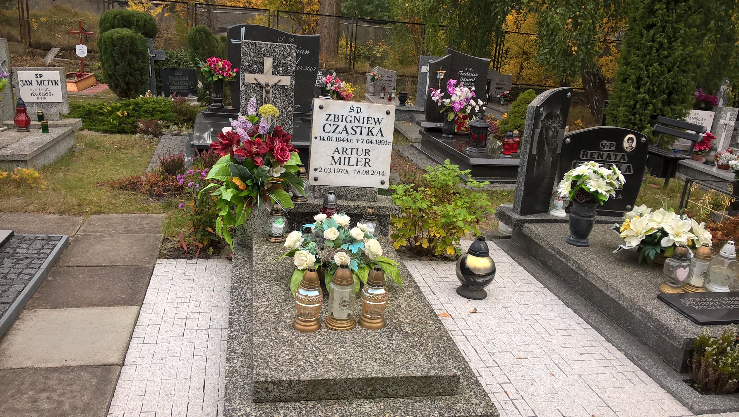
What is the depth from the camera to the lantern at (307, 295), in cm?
220.5
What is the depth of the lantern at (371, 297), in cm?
226.8
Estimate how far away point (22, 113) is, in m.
5.498
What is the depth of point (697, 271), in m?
3.012
